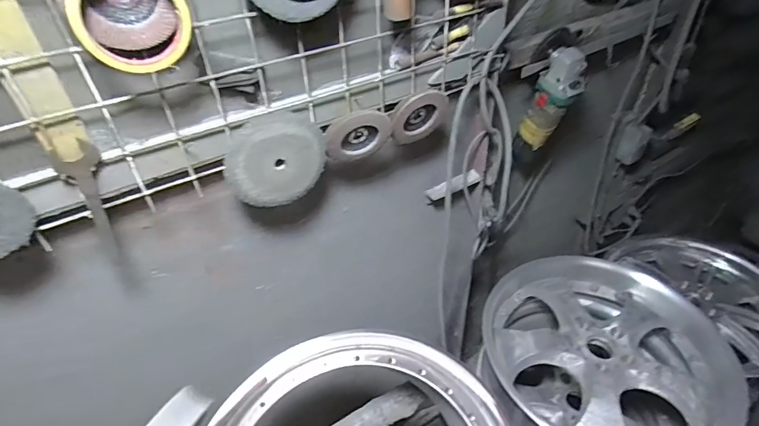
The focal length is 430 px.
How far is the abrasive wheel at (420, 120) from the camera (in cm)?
64.8
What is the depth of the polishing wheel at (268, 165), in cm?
57.0
